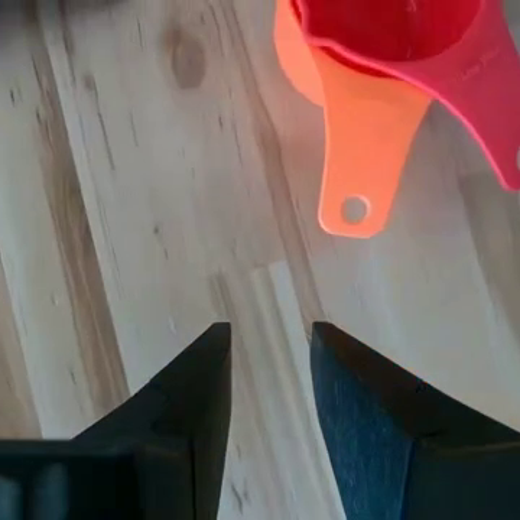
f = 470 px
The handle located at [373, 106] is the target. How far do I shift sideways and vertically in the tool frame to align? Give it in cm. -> Go 4.3 centimetres to the right and 5.1 centimetres up.
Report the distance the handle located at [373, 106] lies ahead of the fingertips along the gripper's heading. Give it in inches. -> Around 3.7 inches to go.
